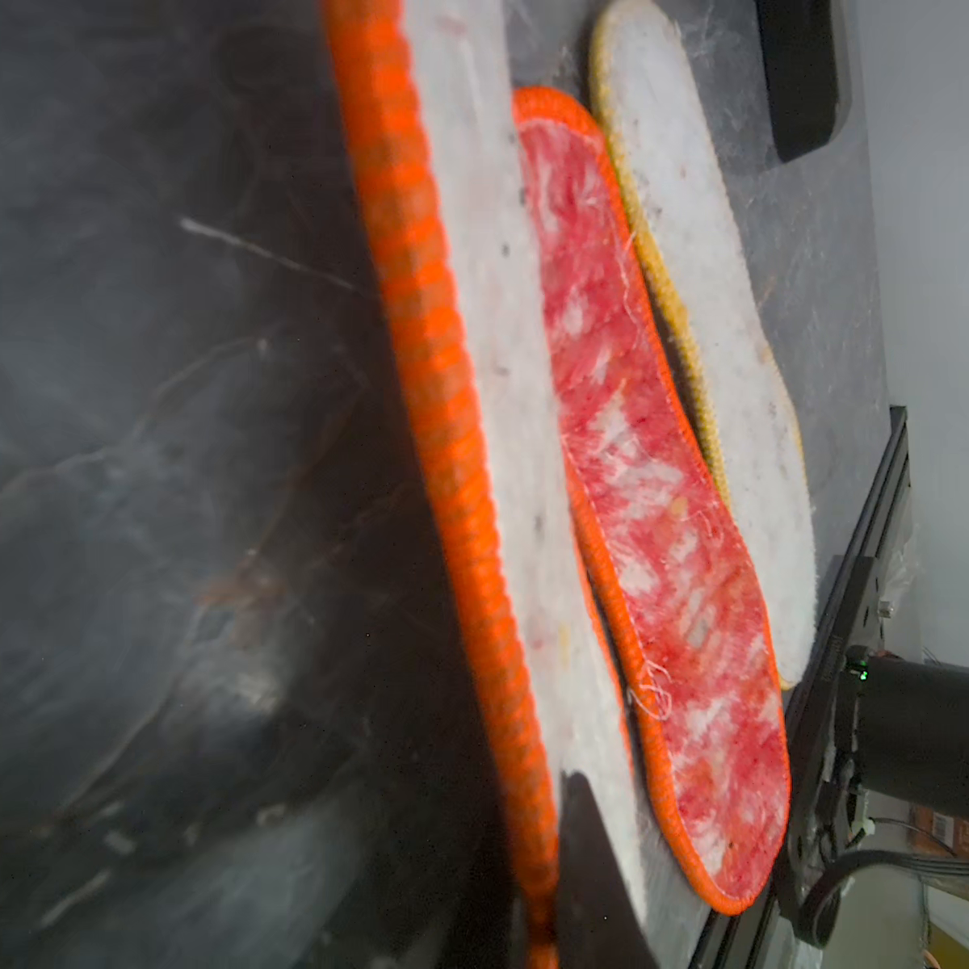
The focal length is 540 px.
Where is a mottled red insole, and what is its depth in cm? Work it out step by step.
Pixel: (671, 570)
Opposite edges: (538, 89), (759, 889)
Size in the image = √((759 − 538)² + (889 − 89)²) = 830 px
Real size ≈ 23.5 cm
Distance from the camera = focal length × real size ÷ size in the image = 540 × 23.5 ÷ 830 = 15.3 cm
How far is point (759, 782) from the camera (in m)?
0.191
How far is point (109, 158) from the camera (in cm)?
6.2
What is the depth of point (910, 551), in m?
0.490
